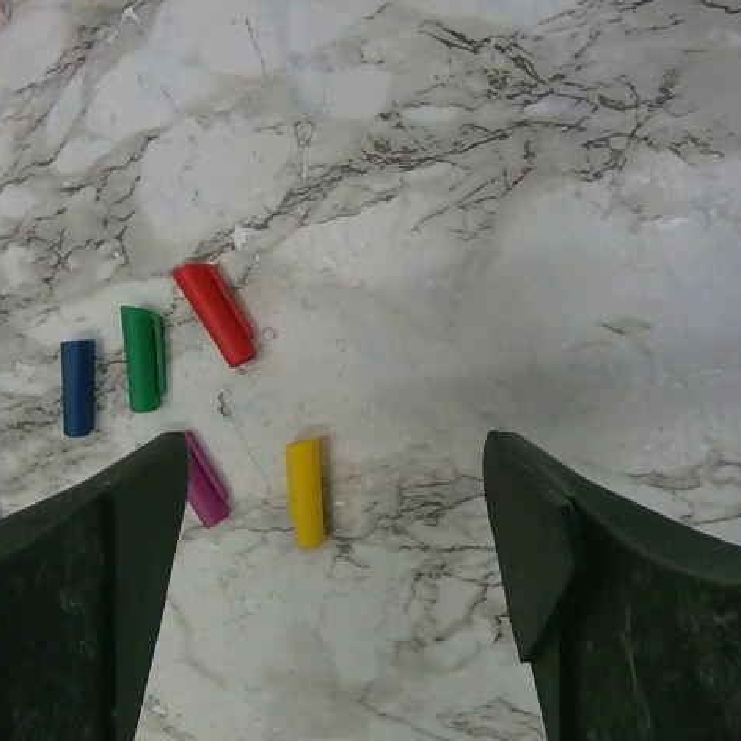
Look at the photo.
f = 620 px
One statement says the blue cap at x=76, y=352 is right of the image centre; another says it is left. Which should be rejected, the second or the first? the first
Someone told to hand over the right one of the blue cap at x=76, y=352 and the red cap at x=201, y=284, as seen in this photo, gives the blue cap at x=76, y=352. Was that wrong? yes
